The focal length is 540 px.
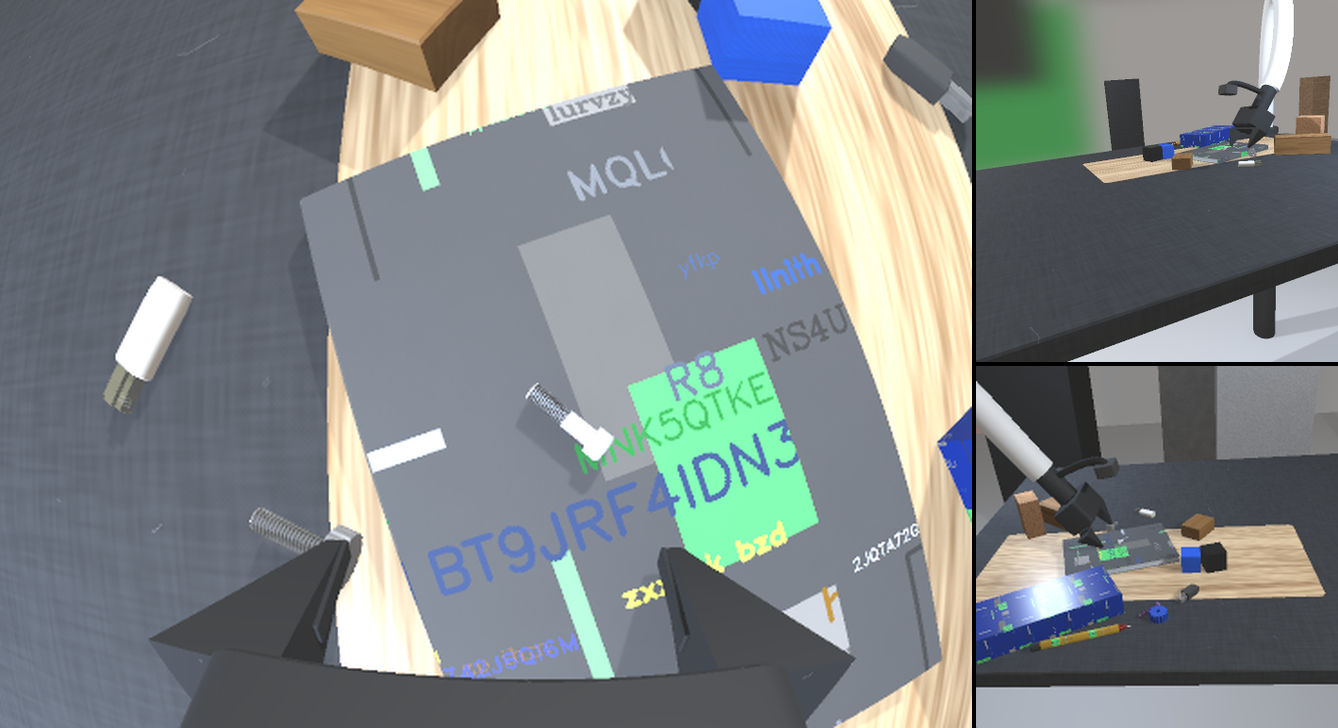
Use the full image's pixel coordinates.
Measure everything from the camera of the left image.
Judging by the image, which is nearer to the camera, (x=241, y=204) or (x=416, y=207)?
(x=416, y=207)

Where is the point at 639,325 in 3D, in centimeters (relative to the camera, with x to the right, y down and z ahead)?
(4.1, -1.0, 14.0)

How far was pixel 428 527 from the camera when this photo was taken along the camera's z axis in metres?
0.138

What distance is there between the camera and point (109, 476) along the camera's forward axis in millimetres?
169

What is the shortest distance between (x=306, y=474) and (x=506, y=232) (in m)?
0.095

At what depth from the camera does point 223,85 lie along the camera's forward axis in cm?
19.4

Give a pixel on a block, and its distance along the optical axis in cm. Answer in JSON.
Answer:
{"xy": [402, 13], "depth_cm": 15.3}

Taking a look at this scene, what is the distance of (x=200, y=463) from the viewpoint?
16.4 centimetres

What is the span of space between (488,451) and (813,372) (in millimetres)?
93

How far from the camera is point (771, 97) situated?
6.33 inches

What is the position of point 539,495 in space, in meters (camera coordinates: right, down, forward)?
(0.014, 0.034, 0.136)

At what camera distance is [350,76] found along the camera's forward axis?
18.3cm

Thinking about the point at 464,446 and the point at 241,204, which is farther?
the point at 241,204

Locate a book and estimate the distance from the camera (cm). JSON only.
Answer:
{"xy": [648, 344], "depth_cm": 13.9}

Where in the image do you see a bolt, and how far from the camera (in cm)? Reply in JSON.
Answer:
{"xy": [572, 423], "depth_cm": 13.2}

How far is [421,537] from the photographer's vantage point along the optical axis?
0.452 feet

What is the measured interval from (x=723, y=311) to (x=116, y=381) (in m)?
0.200

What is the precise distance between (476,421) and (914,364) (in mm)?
144

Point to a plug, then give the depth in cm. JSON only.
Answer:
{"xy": [146, 342], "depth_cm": 16.3}

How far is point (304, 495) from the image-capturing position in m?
0.157
